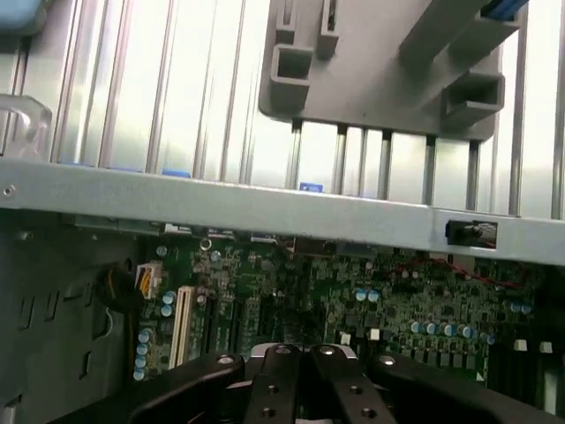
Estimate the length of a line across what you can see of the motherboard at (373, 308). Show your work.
Real span ≈ 30.4 cm
Edges: (143, 308), (533, 309)
Span in pixels = √((533 − 143)² + (309 − 308)²) = 390 px
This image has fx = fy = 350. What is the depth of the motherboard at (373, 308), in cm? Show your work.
Distance from the camera = focal length × real span / span in pixels = 350 × 30.4 / 390 = 27.3 cm
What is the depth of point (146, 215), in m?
0.121
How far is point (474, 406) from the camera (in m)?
0.079
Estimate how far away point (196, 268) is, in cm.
25.8
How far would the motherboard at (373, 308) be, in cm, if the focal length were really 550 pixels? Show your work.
Distance from the camera = focal length × real span / span in pixels = 550 × 30.4 / 390 = 42.9 cm
